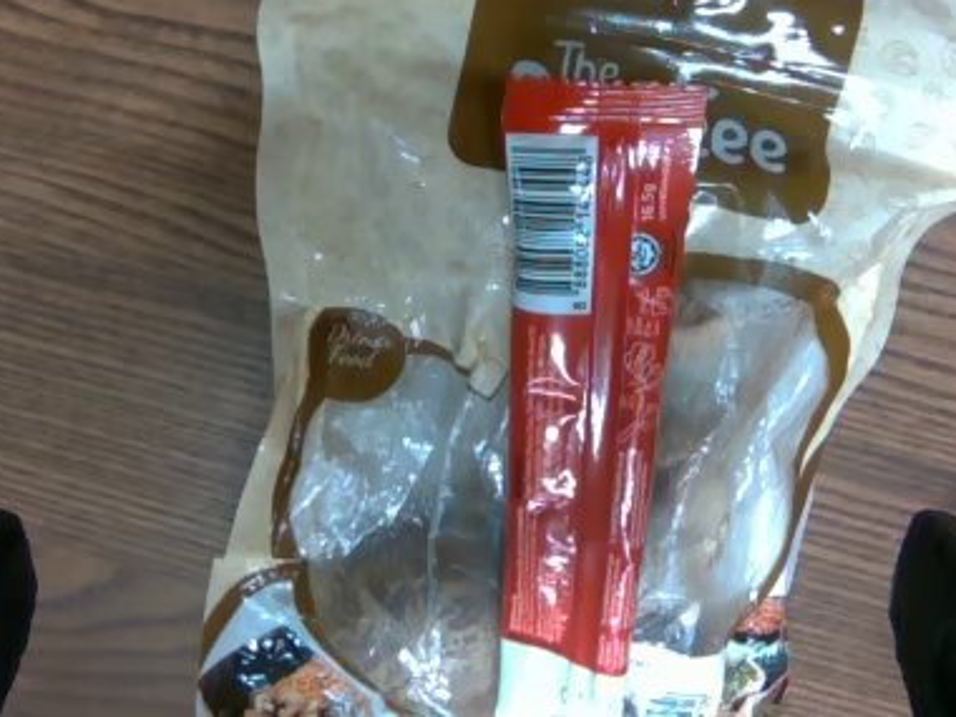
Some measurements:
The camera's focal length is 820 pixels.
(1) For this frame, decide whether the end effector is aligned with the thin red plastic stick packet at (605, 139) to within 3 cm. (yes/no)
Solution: no
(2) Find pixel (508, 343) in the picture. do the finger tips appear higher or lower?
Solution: lower
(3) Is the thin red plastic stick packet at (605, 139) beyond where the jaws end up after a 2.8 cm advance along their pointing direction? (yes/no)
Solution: yes
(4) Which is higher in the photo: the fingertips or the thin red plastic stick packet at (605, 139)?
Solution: the thin red plastic stick packet at (605, 139)
